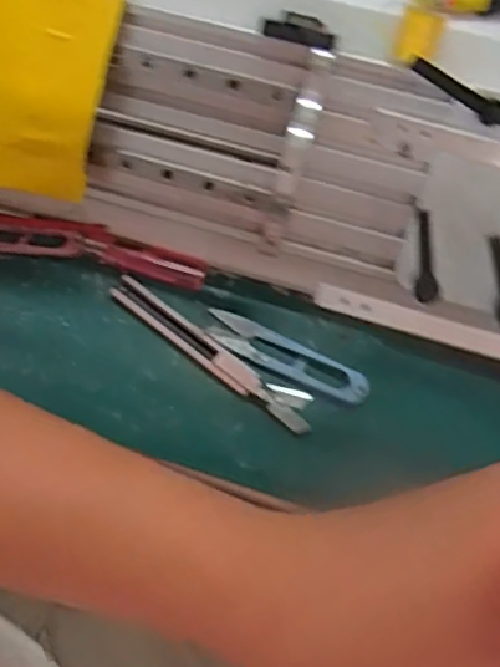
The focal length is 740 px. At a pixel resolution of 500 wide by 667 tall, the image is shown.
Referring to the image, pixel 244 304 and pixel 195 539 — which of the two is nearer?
pixel 195 539

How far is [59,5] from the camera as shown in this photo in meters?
0.367

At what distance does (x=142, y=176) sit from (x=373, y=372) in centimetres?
18.2

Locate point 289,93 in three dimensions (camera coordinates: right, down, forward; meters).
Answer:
(0.021, -0.127, 0.381)

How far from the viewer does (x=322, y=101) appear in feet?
1.228

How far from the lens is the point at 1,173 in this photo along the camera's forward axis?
1.286ft

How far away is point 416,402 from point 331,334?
0.062 meters

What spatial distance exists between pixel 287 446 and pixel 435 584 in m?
0.213

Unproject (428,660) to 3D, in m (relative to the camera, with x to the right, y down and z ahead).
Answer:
(0.050, 0.091, 0.232)

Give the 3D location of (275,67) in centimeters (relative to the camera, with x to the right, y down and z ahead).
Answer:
(1.4, -14.1, 37.7)

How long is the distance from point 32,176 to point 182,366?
14.0 centimetres

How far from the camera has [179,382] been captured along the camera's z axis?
438 millimetres

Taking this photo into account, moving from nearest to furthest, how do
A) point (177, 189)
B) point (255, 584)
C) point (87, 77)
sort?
point (255, 584) < point (87, 77) < point (177, 189)

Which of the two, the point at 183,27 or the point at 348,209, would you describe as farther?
the point at 348,209

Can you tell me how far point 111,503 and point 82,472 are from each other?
20mm

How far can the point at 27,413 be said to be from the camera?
310 mm

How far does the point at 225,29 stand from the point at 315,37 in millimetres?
48

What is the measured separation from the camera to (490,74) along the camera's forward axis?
38.3 cm

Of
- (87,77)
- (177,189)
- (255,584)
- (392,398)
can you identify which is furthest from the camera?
(392,398)

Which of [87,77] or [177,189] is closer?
[87,77]

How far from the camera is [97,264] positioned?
18.05 inches

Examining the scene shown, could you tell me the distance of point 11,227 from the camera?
0.457m

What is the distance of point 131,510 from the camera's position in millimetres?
272
